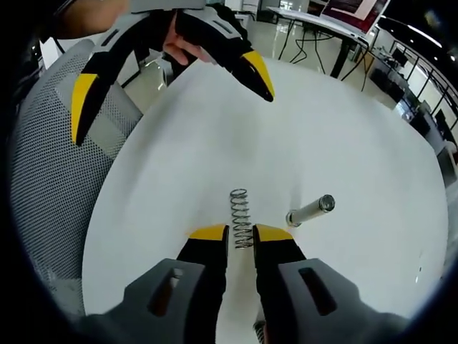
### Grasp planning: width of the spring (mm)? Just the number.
16

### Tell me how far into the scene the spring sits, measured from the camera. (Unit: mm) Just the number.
122

